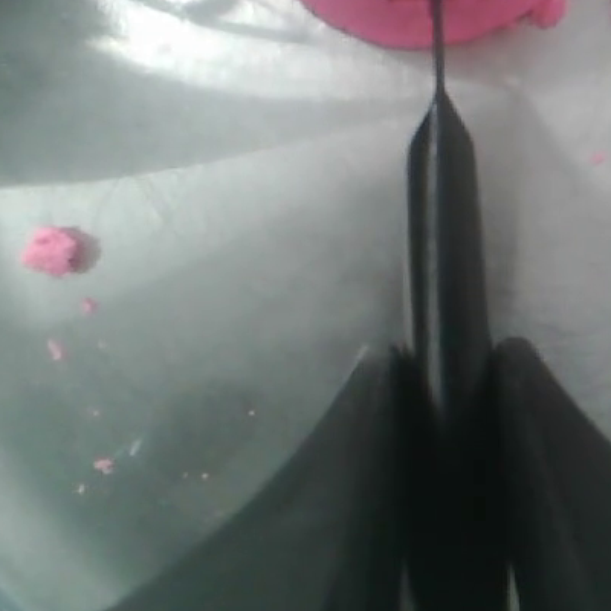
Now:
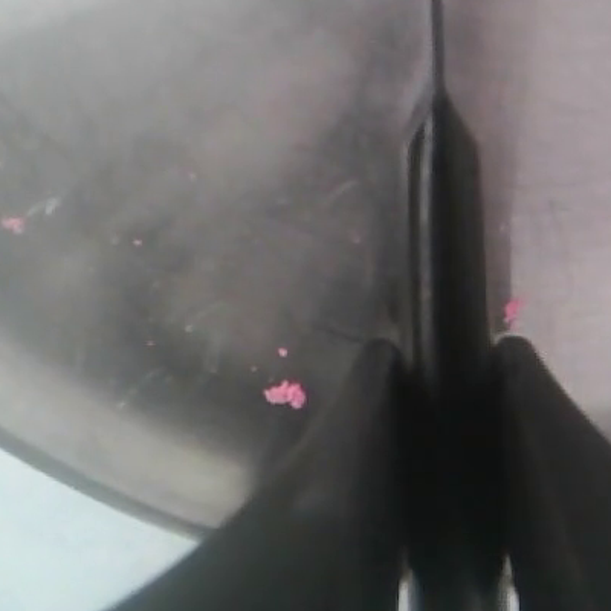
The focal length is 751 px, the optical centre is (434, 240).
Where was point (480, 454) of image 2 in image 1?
on the gripper
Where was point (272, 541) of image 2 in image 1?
on the gripper
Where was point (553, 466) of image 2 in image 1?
on the gripper
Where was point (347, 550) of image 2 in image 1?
on the gripper
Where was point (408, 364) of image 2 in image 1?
on the gripper
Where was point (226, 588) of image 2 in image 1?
on the gripper
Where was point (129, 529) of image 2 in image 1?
out of view
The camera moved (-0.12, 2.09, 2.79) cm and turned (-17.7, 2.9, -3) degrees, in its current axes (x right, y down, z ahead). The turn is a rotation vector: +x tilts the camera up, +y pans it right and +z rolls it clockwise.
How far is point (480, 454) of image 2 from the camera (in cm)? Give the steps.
Match in image 1: it moves with the camera, so can't triangulate
Estimated depth ~ 8.6 cm
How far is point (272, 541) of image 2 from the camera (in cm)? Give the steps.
Match in image 1: it moves with the camera, so can't triangulate
Estimated depth ~ 7.0 cm
